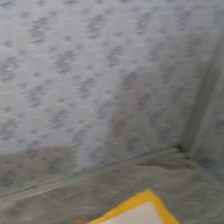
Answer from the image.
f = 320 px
farther from camera: the spot at pixel (128, 8) or the spot at pixel (127, 97)?
The spot at pixel (127, 97) is further away.
depth of the spot at pixel (170, 204)
Give it in inches.
I'd estimate 29.7 inches.
From the camera's point of view, is the spot at pixel (64, 132) more than 50 inches away?
no
Find the depth of the spot at pixel (22, 95). Give it in inches.
The spot at pixel (22, 95) sits about 23.5 inches away.
The spot at pixel (204, 127) is how far from the camera? Give it in inches.
Depth: 37.6 inches.
Report the depth value at the spot at pixel (78, 20). Give it in inches.
23.2 inches from the camera.
Taking depth into account, what's the distance between the spot at pixel (128, 8) and the spot at pixel (22, 95)? Give it in inches.
That's roughly 10.4 inches.
